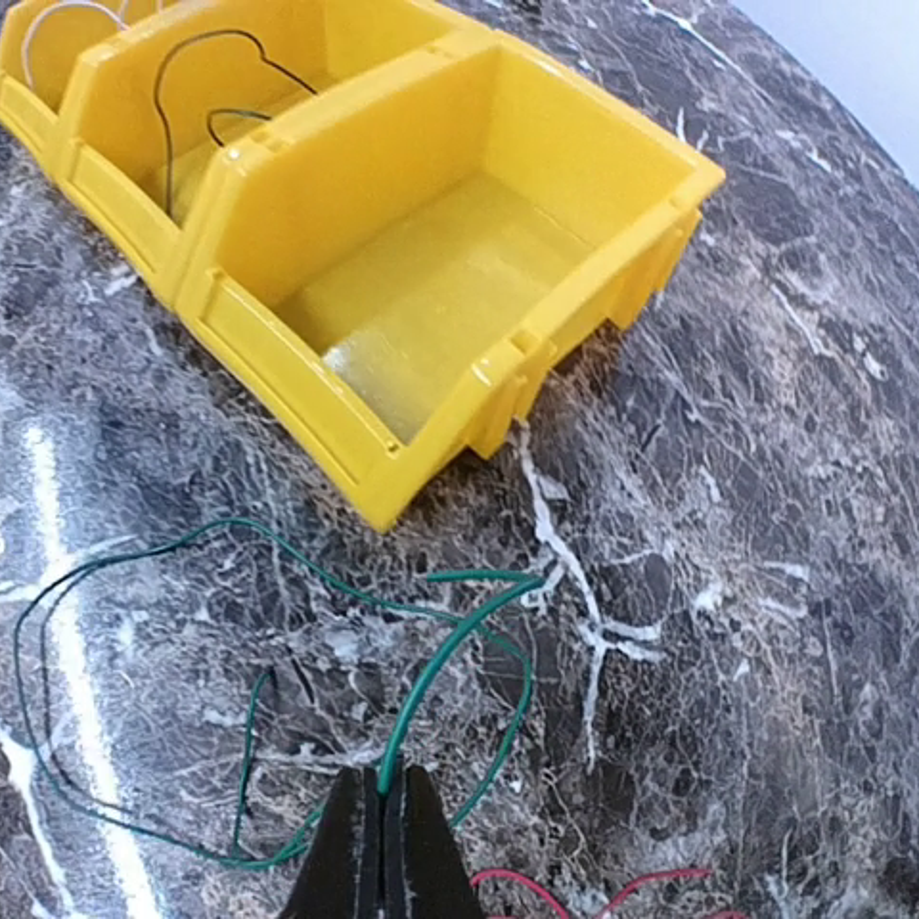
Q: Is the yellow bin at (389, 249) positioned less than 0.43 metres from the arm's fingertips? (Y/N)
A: Y.
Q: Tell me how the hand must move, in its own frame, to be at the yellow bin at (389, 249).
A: 0.004 metres right; 0.050 metres up; 0.234 metres forward.
